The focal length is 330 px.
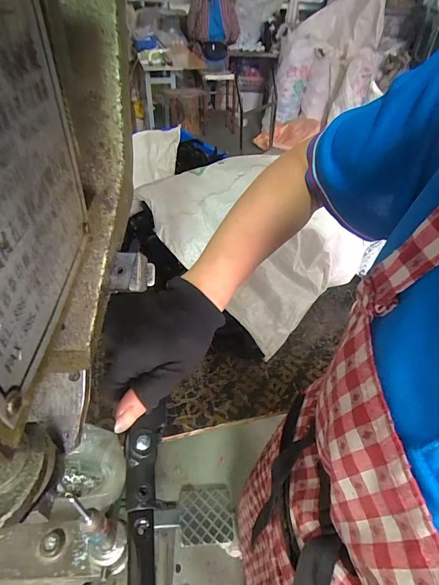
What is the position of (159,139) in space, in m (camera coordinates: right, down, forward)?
(-0.223, -0.565, 1.229)

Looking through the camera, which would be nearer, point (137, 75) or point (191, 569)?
point (191, 569)

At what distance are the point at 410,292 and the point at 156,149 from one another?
4.022 feet

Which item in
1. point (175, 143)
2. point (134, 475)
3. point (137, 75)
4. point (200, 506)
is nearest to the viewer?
point (134, 475)

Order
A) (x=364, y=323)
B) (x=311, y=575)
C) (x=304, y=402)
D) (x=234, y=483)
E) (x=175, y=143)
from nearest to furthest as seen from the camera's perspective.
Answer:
1. (x=364, y=323)
2. (x=311, y=575)
3. (x=304, y=402)
4. (x=234, y=483)
5. (x=175, y=143)

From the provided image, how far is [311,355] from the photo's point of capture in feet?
2.047

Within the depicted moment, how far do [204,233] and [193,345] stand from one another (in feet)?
1.375

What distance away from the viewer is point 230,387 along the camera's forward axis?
22.82 inches

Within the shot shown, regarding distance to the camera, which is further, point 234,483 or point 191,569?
point 234,483

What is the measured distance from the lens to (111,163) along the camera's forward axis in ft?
0.485

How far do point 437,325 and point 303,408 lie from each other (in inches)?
10.45

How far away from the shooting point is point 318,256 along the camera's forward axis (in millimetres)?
618

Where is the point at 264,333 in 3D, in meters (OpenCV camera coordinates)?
(0.080, 0.074, 0.595)

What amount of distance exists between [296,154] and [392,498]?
0.321m

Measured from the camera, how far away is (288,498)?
1.127 feet

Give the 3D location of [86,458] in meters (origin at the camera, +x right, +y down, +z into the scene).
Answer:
(-0.178, 0.221, 0.444)

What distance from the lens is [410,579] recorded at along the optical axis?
0.477ft

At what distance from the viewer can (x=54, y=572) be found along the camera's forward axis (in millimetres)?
303

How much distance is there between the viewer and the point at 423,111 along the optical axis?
22.9cm

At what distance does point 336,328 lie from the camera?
2.239 feet

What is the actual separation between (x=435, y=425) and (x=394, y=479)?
33 millimetres

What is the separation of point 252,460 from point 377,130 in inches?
47.98

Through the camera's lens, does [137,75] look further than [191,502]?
Yes
